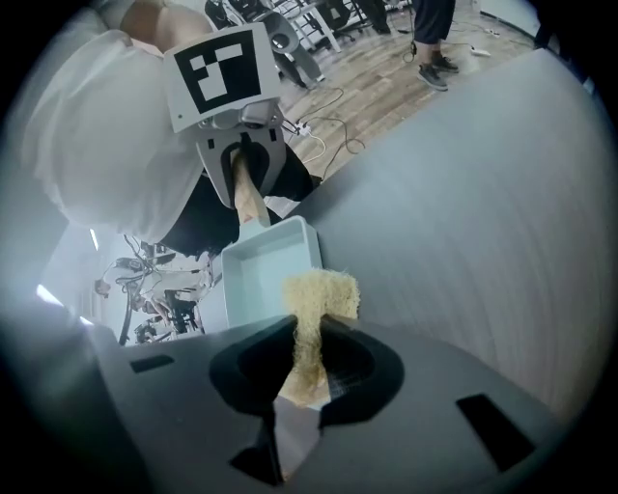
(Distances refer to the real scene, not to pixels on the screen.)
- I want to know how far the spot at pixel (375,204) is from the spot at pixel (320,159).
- About 1.132 m.
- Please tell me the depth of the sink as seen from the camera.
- Can't see any sink.
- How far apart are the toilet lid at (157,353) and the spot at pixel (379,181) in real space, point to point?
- Not found.
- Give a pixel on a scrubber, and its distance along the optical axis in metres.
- (320,293), 0.110 m
